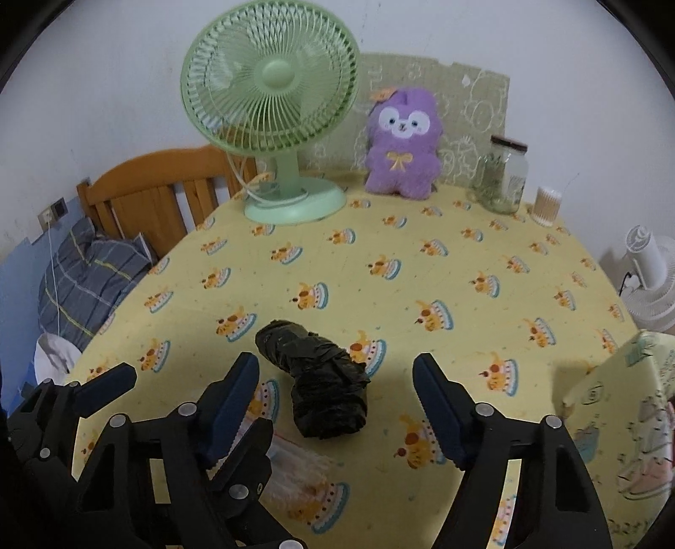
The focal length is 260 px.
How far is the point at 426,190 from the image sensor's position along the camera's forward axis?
0.411 meters

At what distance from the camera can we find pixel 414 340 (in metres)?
0.204

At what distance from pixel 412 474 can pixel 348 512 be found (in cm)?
4.6

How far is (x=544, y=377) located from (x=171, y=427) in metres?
0.253

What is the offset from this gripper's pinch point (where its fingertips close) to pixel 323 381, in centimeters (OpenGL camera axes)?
(-0.8, -1.8, -1.8)

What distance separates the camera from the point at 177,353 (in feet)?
0.649

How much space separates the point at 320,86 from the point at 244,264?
0.761 feet

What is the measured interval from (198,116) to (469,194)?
0.487 meters

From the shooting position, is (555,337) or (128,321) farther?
(128,321)

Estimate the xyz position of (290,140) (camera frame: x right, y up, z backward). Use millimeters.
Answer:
(-56, 183, -279)

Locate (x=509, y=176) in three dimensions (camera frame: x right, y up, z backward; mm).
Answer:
(302, 196, -347)

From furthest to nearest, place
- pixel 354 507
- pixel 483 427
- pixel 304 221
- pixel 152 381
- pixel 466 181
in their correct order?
pixel 466 181
pixel 304 221
pixel 152 381
pixel 354 507
pixel 483 427

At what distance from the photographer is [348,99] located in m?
0.266

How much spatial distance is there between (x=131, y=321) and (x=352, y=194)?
1.294 ft

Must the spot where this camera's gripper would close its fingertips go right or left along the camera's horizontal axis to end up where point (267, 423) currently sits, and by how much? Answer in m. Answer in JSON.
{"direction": "left", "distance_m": 0.033}

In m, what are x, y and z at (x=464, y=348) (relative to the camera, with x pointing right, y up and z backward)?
(0.107, -0.049, -0.193)

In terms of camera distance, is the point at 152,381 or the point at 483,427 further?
the point at 152,381

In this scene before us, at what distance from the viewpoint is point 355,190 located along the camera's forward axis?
460 millimetres

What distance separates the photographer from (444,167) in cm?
47.0

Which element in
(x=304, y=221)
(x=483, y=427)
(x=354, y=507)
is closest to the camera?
(x=483, y=427)

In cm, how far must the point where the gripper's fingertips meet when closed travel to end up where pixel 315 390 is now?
3.1

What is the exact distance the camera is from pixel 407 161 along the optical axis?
1.265 feet

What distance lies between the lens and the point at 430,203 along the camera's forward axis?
0.413 m

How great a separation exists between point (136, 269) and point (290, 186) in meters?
0.620

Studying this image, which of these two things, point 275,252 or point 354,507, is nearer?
point 354,507

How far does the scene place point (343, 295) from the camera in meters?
0.248

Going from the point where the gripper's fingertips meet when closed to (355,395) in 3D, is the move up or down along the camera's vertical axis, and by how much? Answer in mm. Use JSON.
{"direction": "down", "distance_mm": 26}
